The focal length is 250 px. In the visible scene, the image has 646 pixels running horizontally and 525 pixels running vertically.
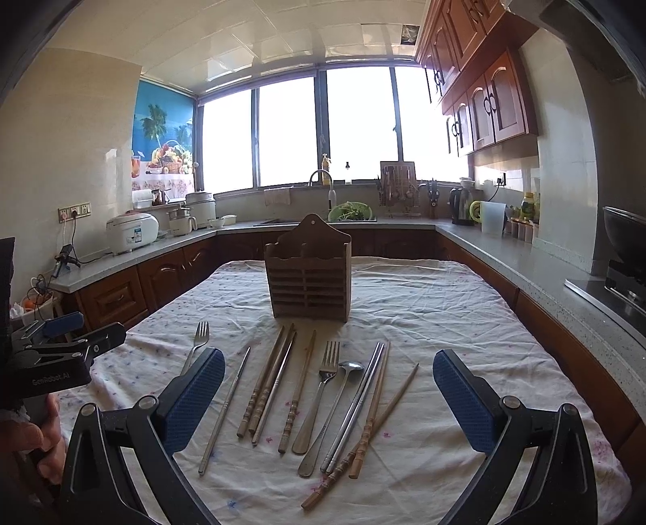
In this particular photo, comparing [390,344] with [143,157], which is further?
[143,157]

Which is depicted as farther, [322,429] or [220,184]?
[220,184]

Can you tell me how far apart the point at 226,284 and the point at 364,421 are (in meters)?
0.55

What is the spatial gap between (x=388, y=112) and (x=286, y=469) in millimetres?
2353

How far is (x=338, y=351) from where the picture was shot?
339mm

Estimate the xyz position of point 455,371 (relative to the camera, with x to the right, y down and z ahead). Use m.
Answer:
(0.049, 0.037, 0.083)

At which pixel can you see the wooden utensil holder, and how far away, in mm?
(308, 279), 430 mm

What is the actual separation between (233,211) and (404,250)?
5.117 ft

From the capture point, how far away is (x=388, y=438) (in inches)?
7.90

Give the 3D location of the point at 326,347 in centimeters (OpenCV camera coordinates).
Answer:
(-0.3, 10.0, 34.4)

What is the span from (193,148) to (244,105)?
27.02 inches

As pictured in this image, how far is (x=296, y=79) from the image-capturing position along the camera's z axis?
1.79 m

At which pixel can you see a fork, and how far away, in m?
[320, 388], 0.281 m

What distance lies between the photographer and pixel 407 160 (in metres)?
1.88

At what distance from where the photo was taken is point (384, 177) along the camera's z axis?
1.64m

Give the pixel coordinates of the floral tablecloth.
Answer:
(464, 315)

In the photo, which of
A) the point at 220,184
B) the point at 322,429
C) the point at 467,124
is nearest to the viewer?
the point at 322,429

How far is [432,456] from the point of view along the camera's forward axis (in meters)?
0.17

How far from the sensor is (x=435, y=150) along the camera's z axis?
71.07 inches

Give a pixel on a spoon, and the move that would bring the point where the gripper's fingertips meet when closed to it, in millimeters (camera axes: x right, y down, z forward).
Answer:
(333, 412), offset (5, 109, 111)

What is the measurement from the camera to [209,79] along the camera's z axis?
1686 mm
